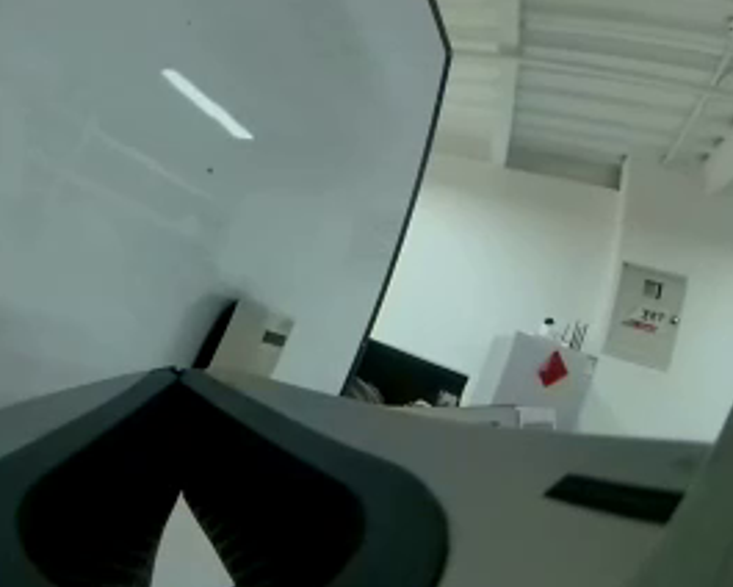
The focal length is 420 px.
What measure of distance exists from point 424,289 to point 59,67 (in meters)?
3.332

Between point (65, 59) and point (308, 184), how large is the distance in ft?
0.820

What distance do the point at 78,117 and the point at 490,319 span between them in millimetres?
3320

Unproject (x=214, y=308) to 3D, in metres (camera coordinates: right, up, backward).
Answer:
(-0.110, -0.015, -0.311)

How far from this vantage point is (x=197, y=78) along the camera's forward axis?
216 millimetres

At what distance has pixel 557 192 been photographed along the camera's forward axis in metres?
3.410

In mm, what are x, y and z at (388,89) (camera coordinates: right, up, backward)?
(39, 232, -477)

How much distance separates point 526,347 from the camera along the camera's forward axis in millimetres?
2688

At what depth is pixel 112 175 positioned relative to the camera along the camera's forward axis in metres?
0.188

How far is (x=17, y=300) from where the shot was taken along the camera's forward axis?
0.165 m

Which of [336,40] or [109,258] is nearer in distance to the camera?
[109,258]

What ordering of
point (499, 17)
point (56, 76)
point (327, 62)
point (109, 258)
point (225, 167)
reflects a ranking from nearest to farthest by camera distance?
point (56, 76), point (109, 258), point (225, 167), point (327, 62), point (499, 17)

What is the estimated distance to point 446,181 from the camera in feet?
11.672

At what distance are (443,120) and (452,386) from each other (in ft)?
7.977

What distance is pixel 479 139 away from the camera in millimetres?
3396

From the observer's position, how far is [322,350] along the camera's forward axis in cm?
52.4

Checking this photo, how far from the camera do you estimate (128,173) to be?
0.197 metres

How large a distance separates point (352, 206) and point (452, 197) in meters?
3.200

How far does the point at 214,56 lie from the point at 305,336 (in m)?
0.315

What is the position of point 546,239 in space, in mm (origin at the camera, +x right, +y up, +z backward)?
(1350, 339, -3357)

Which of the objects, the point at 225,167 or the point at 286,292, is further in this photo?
the point at 286,292

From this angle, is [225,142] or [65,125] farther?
[225,142]

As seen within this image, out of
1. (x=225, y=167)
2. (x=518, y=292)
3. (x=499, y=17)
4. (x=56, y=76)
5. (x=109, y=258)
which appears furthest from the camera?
(x=518, y=292)
